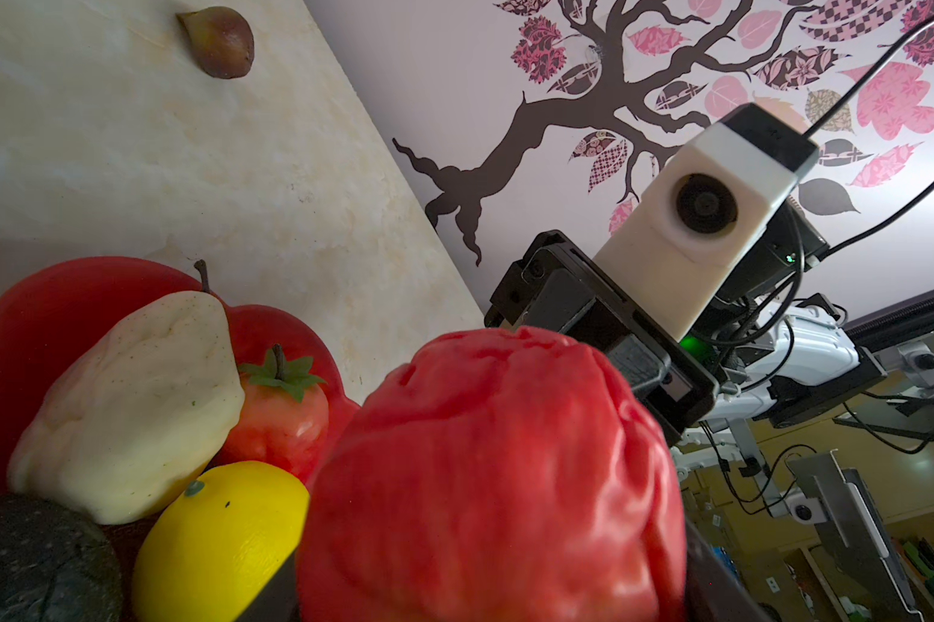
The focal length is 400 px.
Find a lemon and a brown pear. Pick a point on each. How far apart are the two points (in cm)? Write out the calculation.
Lemon: at (224, 538), depth ≈ 15.6 cm
Brown pear: at (219, 33), depth ≈ 33.2 cm
Gap across the image ≈ 30.8 cm
Depth gap = 33.2 - 15.6 = 17.6 cm
Straight-line distance = √(gap across the image² + depth gap²) = √(30.8² + 17.6²) = 35.5 cm
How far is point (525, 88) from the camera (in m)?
0.641
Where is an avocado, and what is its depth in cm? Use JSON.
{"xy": [15, 577], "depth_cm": 11.6}
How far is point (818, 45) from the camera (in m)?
0.551
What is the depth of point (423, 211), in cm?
73.5
